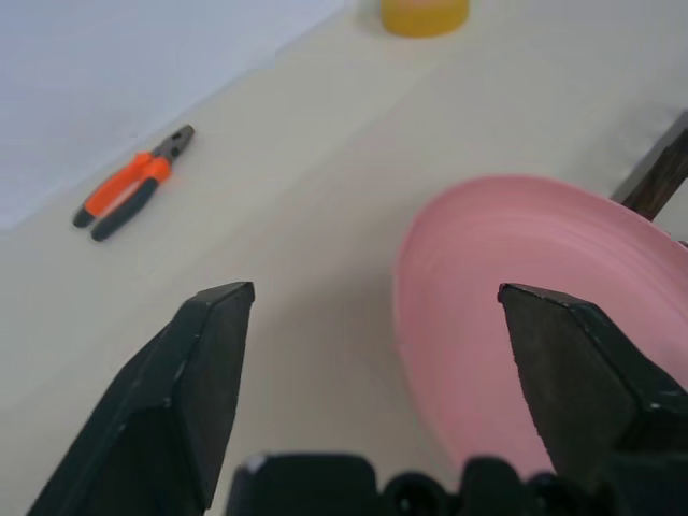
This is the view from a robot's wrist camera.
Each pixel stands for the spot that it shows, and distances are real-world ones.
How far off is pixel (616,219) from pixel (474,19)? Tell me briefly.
About 350 mm, straight-line.
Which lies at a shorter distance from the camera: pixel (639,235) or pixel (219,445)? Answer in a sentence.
That's pixel (219,445).
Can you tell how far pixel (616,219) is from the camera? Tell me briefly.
Roughly 239 mm.
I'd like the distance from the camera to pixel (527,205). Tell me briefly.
Around 244 mm.
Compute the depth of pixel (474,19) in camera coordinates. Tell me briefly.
About 482 mm from the camera.
